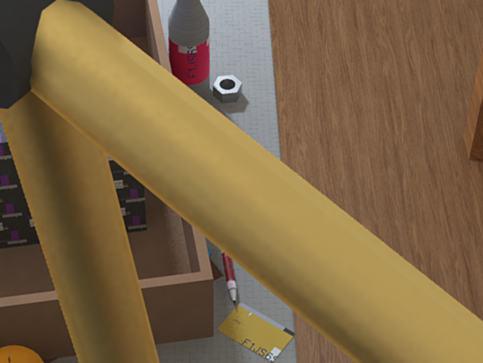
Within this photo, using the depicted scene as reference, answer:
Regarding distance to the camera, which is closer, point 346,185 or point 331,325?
point 331,325

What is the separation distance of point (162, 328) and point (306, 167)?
4.623 ft

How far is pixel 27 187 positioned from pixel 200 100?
0.740 feet

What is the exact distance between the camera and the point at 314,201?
885mm

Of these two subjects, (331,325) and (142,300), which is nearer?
(331,325)

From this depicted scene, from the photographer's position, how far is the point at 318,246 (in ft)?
2.837

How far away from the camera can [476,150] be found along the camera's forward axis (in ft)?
9.594

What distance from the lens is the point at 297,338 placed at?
2.597 metres

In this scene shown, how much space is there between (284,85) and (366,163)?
325mm

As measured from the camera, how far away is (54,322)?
4.952 feet

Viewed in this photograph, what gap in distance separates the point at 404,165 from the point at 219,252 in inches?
52.16

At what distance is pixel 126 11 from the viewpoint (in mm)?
1930

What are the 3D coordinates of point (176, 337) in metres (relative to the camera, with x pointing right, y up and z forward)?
(-0.082, -0.198, 1.577)

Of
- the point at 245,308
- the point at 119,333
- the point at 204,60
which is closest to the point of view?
the point at 119,333

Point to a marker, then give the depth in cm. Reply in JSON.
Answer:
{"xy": [229, 276], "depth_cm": 164.0}

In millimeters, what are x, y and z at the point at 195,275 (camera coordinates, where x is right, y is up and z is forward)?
(-56, -114, 1504)

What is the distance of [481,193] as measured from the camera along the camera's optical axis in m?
2.877

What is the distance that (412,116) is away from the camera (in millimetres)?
3047
